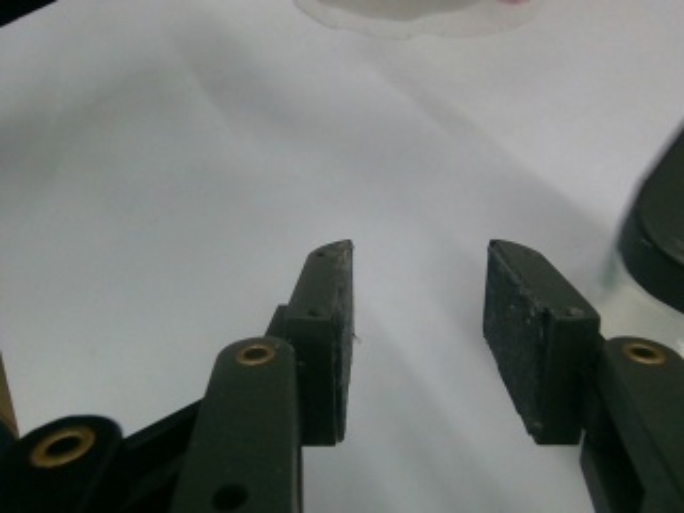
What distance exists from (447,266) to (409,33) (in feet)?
0.536

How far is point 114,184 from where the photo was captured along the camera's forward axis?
0.262 metres

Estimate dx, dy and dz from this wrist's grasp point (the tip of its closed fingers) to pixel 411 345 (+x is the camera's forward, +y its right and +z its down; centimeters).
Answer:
(6.6, 0.8, 2.8)

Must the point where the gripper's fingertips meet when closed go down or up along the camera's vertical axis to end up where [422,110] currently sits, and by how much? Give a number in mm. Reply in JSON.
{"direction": "up", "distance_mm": 83}

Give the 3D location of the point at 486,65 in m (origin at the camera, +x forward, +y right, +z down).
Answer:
(0.248, 0.079, -0.105)

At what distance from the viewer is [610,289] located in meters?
0.169

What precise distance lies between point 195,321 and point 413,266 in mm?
96

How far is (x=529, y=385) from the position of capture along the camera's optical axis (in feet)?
0.256

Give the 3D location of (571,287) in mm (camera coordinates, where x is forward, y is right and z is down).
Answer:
(79, 41, 5)

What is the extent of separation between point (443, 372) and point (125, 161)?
21.1 centimetres

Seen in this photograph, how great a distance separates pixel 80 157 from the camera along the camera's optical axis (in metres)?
0.282

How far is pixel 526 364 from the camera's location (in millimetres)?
79

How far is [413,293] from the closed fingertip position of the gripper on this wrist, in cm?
7.8

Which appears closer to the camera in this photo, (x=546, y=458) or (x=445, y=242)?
(x=546, y=458)

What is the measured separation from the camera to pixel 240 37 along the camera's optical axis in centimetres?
31.1

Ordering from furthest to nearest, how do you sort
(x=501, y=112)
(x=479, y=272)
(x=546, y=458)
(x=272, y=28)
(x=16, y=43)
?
(x=16, y=43) > (x=272, y=28) > (x=501, y=112) > (x=479, y=272) > (x=546, y=458)

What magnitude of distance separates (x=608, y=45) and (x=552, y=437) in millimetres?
241

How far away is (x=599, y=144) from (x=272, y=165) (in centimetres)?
15.9

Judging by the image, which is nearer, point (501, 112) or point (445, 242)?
point (445, 242)

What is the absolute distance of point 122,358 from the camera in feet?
0.674

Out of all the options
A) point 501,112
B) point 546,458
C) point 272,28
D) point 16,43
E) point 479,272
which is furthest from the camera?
point 16,43

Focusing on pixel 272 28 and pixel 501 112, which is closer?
pixel 501 112

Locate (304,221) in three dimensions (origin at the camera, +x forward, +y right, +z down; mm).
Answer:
(220, -17, -17)

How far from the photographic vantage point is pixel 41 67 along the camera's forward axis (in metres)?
0.343

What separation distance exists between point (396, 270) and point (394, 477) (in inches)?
3.14

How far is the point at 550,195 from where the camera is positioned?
0.646 feet

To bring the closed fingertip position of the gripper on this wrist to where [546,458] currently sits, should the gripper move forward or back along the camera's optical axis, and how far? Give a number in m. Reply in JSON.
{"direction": "forward", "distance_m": 0.034}
